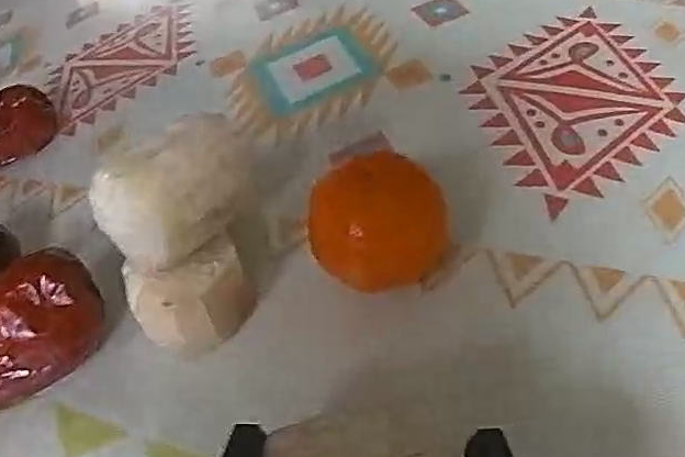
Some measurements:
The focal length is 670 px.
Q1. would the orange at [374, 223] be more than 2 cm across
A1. Yep.

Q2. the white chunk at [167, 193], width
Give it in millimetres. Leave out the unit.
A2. 26

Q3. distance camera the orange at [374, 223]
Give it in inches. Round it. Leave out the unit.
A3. 6

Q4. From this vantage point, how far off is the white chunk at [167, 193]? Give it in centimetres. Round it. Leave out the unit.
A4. 14

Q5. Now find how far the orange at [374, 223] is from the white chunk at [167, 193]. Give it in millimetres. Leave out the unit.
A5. 45

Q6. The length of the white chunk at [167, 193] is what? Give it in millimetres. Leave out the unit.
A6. 37

